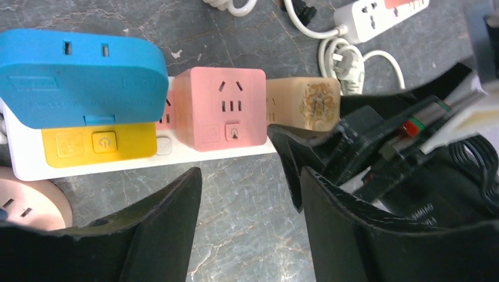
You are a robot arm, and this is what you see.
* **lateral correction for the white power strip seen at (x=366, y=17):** Right
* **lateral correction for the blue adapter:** Left
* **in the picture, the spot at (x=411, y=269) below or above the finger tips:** Below
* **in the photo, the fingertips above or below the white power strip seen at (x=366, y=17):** Below
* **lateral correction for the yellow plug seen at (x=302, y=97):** Right
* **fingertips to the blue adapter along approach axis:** 6 mm
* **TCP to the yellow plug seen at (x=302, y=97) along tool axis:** 85 mm
